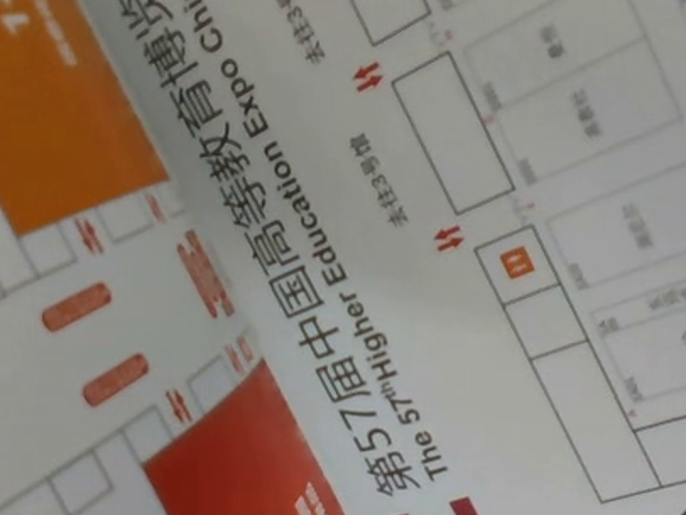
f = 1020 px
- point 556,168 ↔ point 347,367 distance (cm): 5.3
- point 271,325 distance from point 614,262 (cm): 6.3
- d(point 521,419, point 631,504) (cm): 2.4
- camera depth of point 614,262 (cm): 16.4
